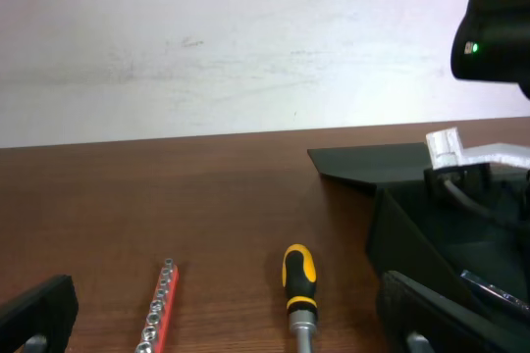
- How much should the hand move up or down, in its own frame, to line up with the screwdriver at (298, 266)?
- Move 127 mm down.
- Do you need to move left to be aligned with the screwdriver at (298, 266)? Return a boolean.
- False
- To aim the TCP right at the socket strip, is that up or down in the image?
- Shift down, then it points at the socket strip.
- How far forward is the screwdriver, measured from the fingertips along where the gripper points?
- 152 mm.
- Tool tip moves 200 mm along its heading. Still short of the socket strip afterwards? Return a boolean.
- False
